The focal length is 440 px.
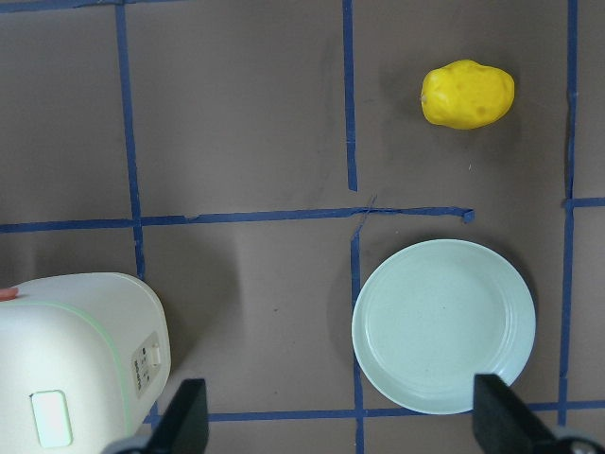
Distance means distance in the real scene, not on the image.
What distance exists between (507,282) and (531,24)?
10.86 inches

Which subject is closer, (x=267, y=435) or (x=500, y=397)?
(x=500, y=397)

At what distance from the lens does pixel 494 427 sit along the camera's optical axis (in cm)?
13.0

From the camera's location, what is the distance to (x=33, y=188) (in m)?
0.491

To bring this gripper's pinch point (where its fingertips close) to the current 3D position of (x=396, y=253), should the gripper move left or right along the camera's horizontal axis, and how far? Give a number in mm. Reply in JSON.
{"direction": "right", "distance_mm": 84}

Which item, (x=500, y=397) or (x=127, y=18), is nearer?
(x=500, y=397)

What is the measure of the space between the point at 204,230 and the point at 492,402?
0.403 metres

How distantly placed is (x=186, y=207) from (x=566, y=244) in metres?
0.427

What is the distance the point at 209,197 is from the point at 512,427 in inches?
16.31

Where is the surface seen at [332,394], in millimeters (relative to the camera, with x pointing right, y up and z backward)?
(28, -201, -514)

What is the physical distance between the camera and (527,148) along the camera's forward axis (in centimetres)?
47.4

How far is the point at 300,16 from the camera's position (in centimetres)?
46.2

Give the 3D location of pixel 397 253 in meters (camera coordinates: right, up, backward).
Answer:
(0.096, -0.031, -0.468)

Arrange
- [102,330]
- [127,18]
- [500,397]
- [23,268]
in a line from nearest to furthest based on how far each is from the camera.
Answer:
1. [500,397]
2. [102,330]
3. [127,18]
4. [23,268]

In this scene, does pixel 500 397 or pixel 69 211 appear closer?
pixel 500 397

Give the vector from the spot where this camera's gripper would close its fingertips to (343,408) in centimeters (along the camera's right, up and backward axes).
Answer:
(3.1, -15.7, -35.6)

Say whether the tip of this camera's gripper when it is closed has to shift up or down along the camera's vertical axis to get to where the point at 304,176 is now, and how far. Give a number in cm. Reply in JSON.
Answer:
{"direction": "up", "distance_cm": 11.3}

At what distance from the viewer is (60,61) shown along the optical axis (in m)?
0.473

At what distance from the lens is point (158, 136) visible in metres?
0.481

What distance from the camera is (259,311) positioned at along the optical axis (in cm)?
50.3

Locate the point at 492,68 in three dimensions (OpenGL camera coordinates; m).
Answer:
(0.180, 0.152, -0.425)

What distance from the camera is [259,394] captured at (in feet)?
1.692

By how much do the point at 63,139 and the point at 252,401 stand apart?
1.209ft

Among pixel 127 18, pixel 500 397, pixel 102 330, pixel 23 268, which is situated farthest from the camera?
pixel 23 268

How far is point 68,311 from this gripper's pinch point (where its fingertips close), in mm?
276

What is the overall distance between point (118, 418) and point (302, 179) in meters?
0.285

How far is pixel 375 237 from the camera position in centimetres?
49.0
